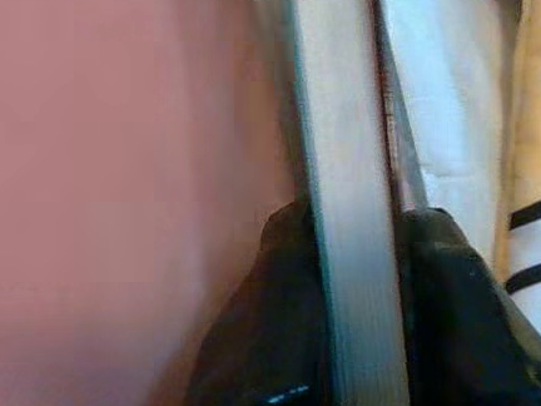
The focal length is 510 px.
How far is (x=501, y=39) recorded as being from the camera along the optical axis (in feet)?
0.665

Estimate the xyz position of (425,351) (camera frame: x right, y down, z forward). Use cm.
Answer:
(2.0, 1.9, 6.5)

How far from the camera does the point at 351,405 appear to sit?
2.65 inches

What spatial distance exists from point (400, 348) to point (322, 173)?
0.083 ft

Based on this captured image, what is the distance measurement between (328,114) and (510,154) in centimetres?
14.2

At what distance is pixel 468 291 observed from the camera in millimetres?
65

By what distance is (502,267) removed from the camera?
0.575ft

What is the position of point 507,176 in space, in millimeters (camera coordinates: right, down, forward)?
(89, -10, 183)

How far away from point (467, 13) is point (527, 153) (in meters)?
0.074

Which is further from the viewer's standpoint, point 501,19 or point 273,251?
point 501,19

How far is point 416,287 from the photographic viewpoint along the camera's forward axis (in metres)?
0.071

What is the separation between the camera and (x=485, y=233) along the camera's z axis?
0.593 ft

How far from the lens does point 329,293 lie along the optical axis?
68mm

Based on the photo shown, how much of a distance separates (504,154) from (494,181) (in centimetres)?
1.2

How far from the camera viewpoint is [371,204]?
0.067m

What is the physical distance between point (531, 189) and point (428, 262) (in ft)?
0.424

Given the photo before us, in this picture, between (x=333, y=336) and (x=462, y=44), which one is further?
(x=462, y=44)

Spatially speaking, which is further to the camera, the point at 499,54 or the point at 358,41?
the point at 499,54

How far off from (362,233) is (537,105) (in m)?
0.153

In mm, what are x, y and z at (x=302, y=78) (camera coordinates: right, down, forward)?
(4, -17, 70)

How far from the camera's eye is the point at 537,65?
187mm
